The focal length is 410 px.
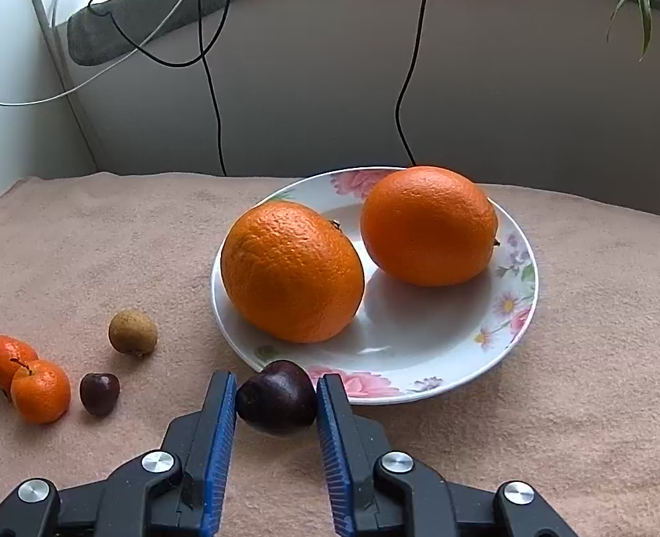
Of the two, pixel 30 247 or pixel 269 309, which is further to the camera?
pixel 30 247

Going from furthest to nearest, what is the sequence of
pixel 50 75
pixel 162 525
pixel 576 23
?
pixel 50 75
pixel 576 23
pixel 162 525

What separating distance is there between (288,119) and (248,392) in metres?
0.399

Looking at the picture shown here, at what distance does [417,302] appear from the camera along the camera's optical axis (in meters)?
0.228

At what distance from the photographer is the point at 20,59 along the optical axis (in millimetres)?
397

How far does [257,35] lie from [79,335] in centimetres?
35.4

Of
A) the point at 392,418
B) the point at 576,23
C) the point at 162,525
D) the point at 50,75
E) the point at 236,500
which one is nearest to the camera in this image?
the point at 162,525

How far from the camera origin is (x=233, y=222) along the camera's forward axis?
30.7 cm

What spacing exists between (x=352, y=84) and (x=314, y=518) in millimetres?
402

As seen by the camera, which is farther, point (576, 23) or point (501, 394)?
point (576, 23)

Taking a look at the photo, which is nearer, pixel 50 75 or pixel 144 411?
pixel 144 411

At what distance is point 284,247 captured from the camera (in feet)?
0.556

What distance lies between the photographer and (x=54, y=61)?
1.497 feet

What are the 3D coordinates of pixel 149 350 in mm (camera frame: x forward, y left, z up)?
(215, 103, -47)

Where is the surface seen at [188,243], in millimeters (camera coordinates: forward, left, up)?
(293, 106, 19)

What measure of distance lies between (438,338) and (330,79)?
0.323 m

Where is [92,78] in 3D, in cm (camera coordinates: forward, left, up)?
(46.7, 32.9, 27.9)

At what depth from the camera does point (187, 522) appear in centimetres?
6.1

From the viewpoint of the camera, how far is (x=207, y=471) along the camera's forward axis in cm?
7.3

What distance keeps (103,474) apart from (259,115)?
0.414 meters

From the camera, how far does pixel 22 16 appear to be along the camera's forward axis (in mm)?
374

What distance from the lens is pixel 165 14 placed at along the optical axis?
38.9 centimetres

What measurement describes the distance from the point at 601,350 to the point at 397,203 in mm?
146
